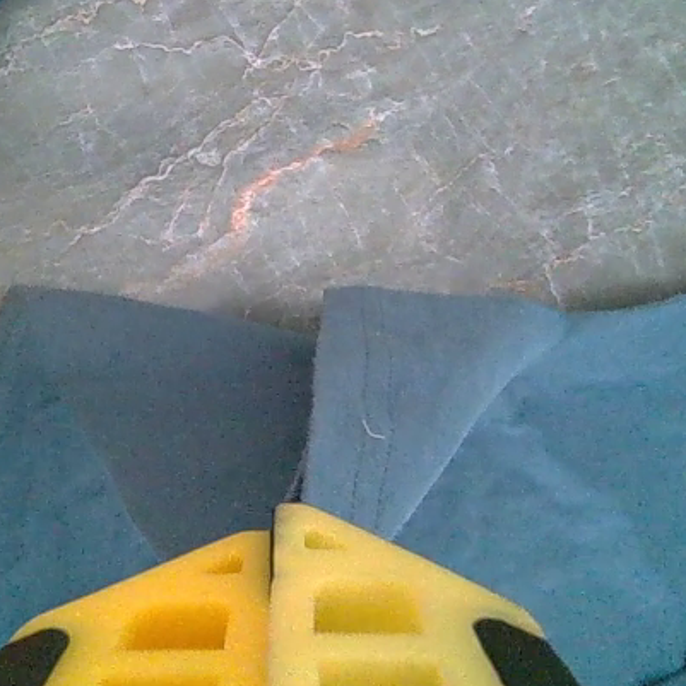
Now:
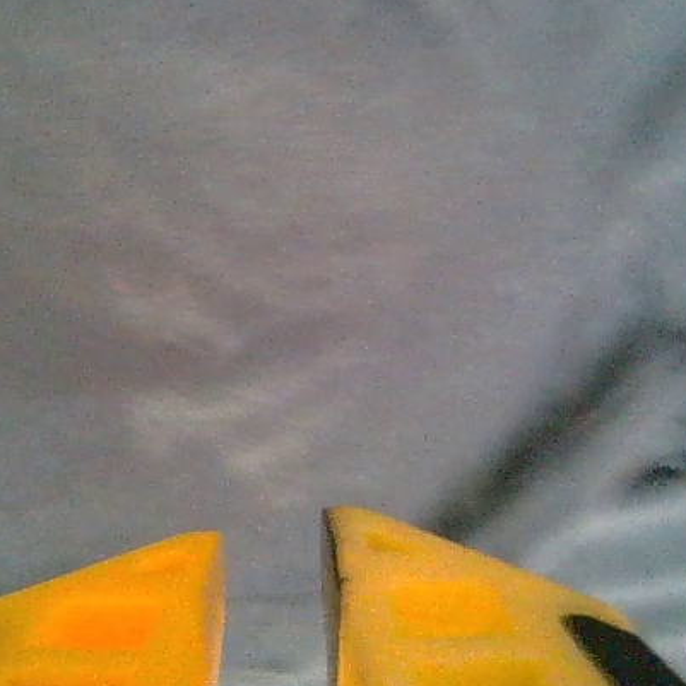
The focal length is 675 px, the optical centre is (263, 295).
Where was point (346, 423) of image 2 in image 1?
out of view
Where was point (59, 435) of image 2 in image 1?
out of view
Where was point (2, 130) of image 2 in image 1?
out of view
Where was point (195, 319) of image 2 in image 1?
out of view
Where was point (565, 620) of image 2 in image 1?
on the gripper
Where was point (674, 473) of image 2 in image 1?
out of view
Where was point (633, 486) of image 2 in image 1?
out of view
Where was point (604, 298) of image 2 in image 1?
out of view
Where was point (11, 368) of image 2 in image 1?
out of view
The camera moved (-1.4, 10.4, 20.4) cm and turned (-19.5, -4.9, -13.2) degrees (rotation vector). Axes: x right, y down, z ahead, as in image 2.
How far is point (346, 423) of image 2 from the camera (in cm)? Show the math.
Same point in image 1: out of view, so can't triangulate
Depth ≈ 14.0 cm
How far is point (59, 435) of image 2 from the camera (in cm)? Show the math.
Same point in image 1: out of view, so can't triangulate
Depth ≈ 13.0 cm
